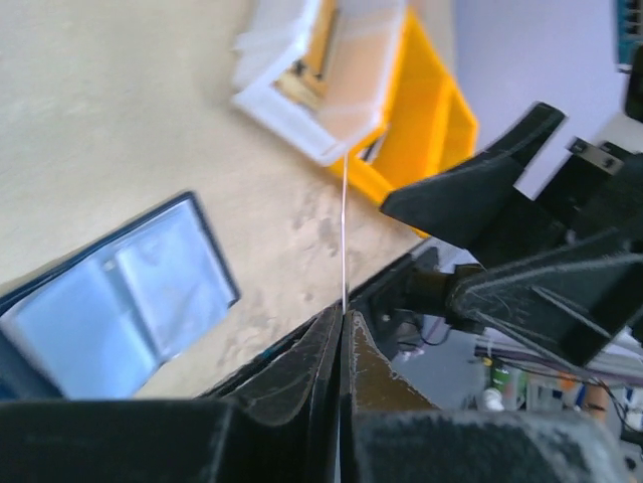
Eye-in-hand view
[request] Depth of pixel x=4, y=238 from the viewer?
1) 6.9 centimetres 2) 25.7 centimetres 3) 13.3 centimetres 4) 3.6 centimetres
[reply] 2
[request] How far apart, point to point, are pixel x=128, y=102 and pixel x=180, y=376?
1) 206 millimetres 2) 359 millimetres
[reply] 1
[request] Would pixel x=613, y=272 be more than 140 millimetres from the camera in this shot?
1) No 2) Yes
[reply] 2
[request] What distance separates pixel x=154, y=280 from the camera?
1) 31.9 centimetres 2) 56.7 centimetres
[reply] 1
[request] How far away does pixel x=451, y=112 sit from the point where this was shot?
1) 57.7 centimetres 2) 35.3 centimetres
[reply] 1
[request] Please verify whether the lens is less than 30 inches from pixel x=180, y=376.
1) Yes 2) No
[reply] 1
